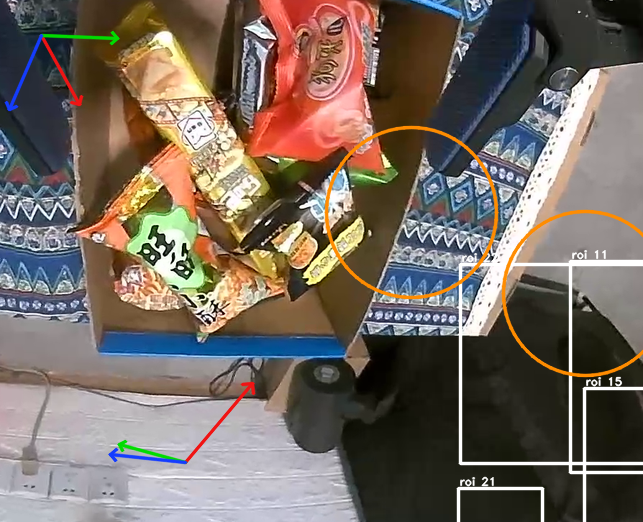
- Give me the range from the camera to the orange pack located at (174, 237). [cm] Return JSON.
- {"estimate_cm": 25.9}
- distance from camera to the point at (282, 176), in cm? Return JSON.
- {"estimate_cm": 30.1}
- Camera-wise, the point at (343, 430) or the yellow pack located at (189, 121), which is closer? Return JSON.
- {"estimate": "yellow pack located at (189, 121)"}
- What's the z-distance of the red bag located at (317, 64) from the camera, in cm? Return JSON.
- {"estimate_cm": 25.9}
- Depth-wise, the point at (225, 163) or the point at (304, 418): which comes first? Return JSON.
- {"estimate": "point at (225, 163)"}
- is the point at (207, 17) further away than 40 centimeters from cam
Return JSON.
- {"estimate": false}
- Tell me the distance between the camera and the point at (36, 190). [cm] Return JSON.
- {"estimate_cm": 31.6}
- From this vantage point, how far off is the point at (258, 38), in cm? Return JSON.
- {"estimate_cm": 27.5}
